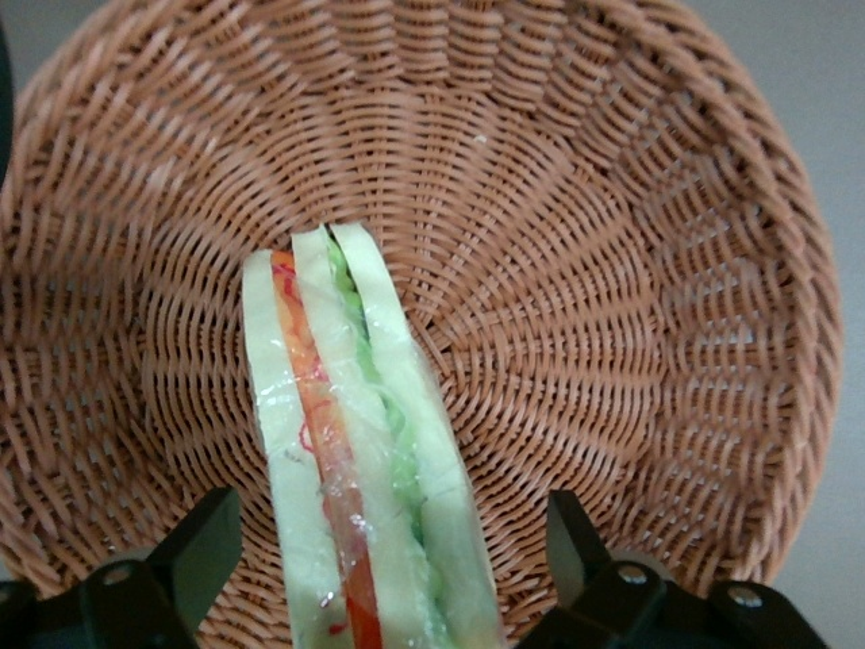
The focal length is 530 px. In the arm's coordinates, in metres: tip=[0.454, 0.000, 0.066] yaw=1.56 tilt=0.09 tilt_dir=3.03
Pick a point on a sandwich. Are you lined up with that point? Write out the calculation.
Sandwich: at (385, 561)
Where the gripper would land: (397, 499)
Offset right in the picture: about -0.001 m
Offset up in the picture: about 0.001 m
Picture right, in the arm's axes = (cos(yaw), sin(yaw)) = (cos(1.56), sin(1.56)) = (0.011, 1.000)
Picture up, in the arm's axes = (-sin(yaw), cos(yaw)) = (-1.000, 0.011)
Move = offset right * picture right + offset up * picture up = -0.001 * (0.011, 1.000) + 0.001 * (-1.000, 0.011) = (-0.001, -0.001) m
New position = tip + move = (0.454, 0.000) + (-0.001, -0.001) = (0.453, -0.001) m
Distance to move = sqrt((-0.001)^2 + (-0.001)^2) = 0.001 m
Lined up (within 0.02 m)? 0.001 < 0.02, so yes
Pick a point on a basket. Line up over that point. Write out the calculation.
Basket: at (577, 185)
Where the gripper would land: (397, 499)
Offset right in the picture: about 0.069 m
Offset up in the picture: about 0.105 m
Picture right, in the arm's axes = (cos(yaw), sin(yaw)) = (cos(1.56), sin(1.56)) = (0.011, 1.000)
Picture up, in the arm's axes = (-sin(yaw), cos(yaw)) = (-1.000, 0.011)
Move = offset right * picture right + offset up * picture up = 0.069 * (0.011, 1.000) + 0.105 * (-1.000, 0.011) = (-0.104, 0.070) m
New position = tip + move = (0.454, 0.000) + (-0.104, 0.070) = (0.350, 0.070) m
Distance to move = sqrt((-0.104)^2 + 0.070^2) = 0.125 m
Lined up before moving (within 0.02 m)? 0.125 >= 0.02, so no
